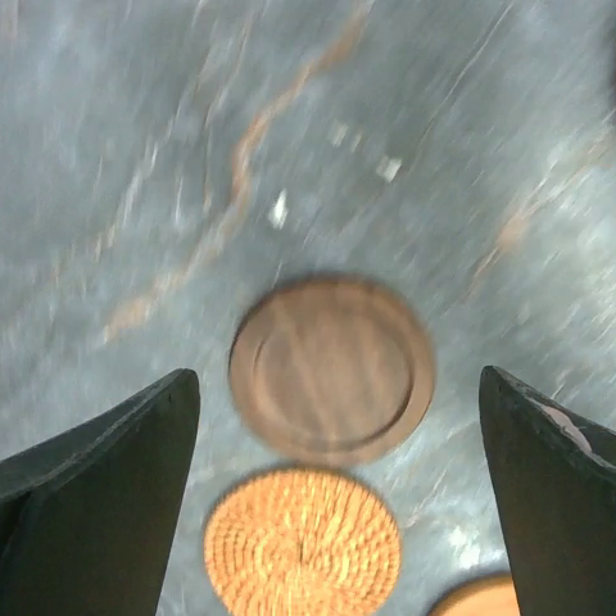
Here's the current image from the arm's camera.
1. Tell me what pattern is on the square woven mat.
The woven mat is round, not square; its ridges radiate from the centre.
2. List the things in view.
Brown round coaster, woven round mat, partly visible tan round object, gripper fingers, marbled surface
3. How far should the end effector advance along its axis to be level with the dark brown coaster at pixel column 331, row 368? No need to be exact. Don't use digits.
five centimetres
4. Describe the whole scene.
A gripper with two dark fingers is held over a grey marbled surface with white and rust-coloured veins. A smooth brown wooden-looking disc lies near the middle, with a round orange-tan woven mat just below it. Part of another light tan round item shows at the bottom edge.
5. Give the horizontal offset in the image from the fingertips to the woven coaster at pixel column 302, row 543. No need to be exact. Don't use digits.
left two centimetres
